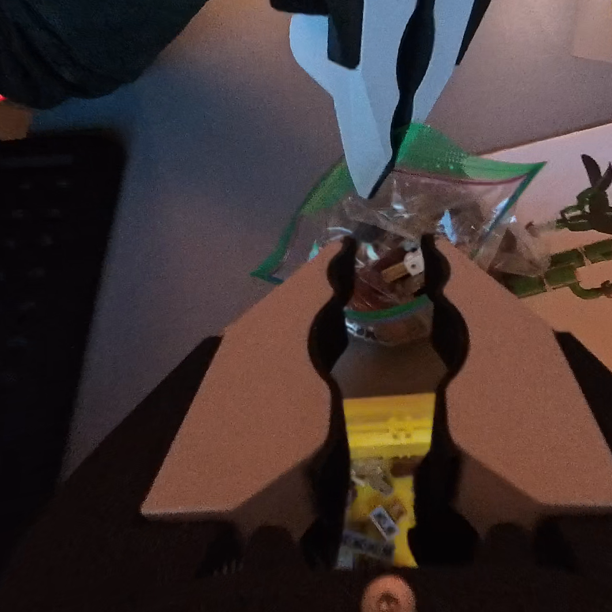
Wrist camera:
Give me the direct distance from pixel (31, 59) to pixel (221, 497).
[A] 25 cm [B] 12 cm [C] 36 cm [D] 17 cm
C

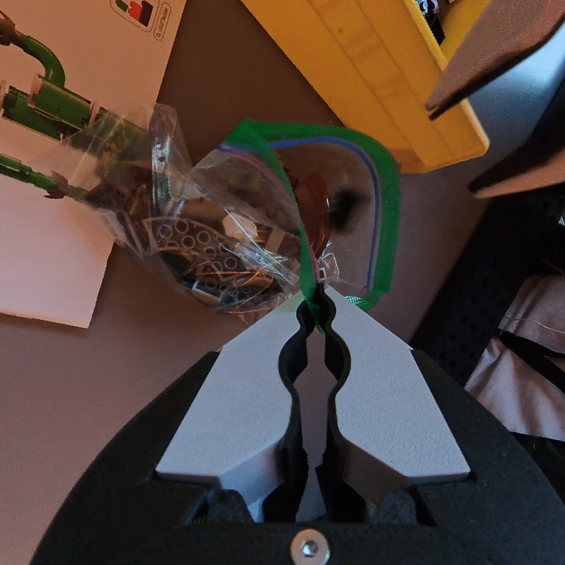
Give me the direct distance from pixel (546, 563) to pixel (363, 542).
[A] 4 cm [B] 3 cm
B

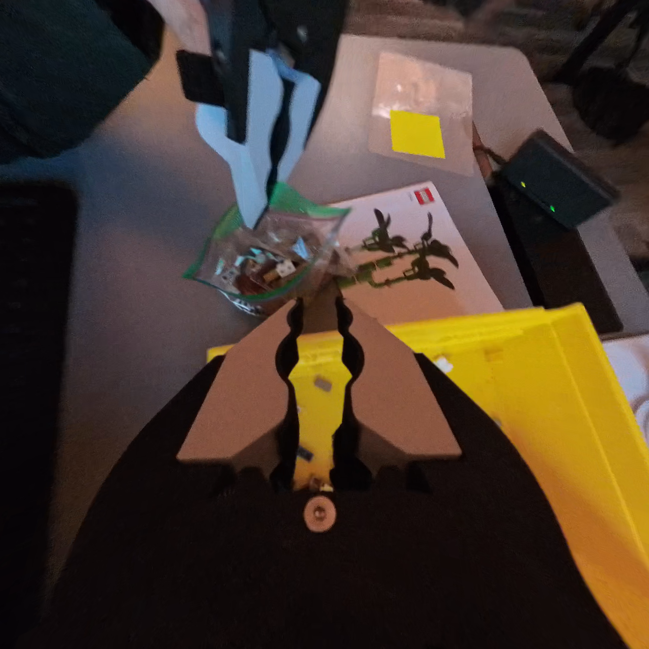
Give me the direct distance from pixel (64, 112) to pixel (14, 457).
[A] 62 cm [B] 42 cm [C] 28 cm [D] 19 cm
C

